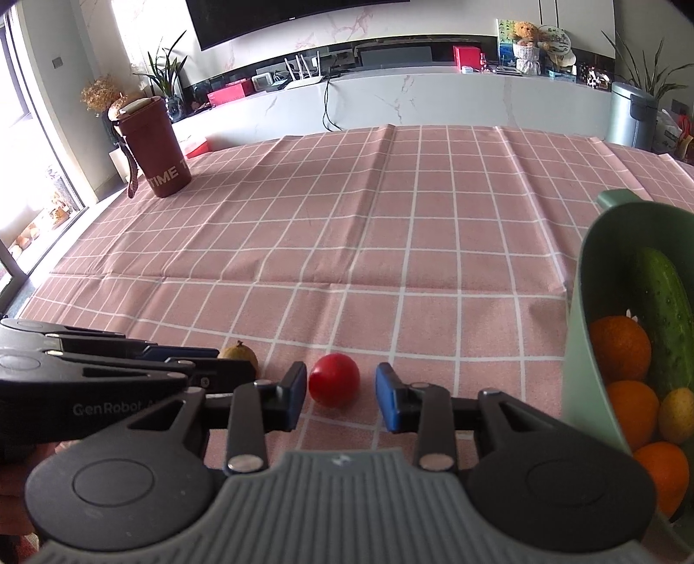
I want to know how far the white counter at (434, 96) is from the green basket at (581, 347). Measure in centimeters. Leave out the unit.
161.6
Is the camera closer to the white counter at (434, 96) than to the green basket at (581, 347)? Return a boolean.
false
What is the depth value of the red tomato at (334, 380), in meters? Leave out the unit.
0.160
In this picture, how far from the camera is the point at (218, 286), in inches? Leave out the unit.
10.4
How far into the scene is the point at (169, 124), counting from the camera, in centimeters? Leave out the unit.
40.7
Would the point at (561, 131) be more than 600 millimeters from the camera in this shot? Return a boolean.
true
